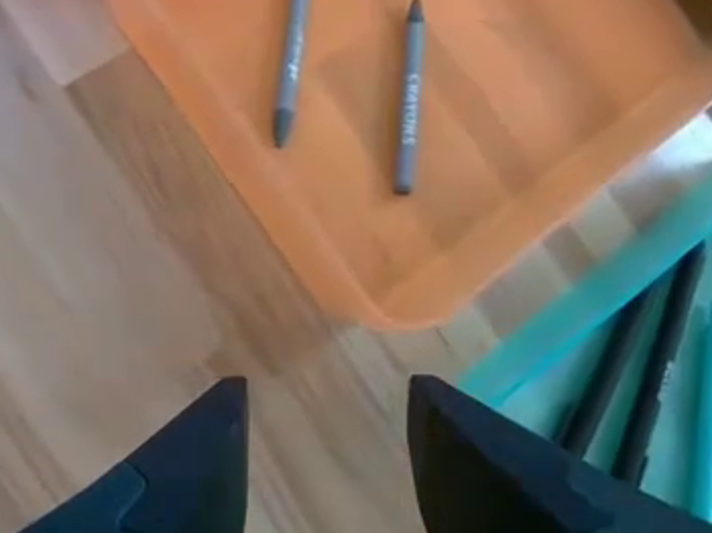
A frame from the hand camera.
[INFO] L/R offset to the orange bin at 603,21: 5.7 in to the right
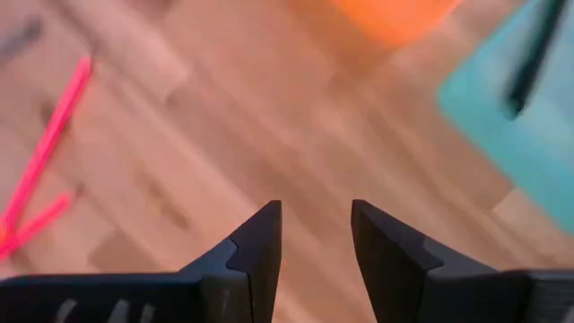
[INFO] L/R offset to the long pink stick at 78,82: 7.4 in to the left
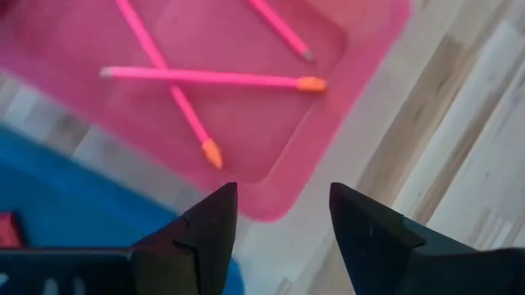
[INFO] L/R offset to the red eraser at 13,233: 7.9 in to the left
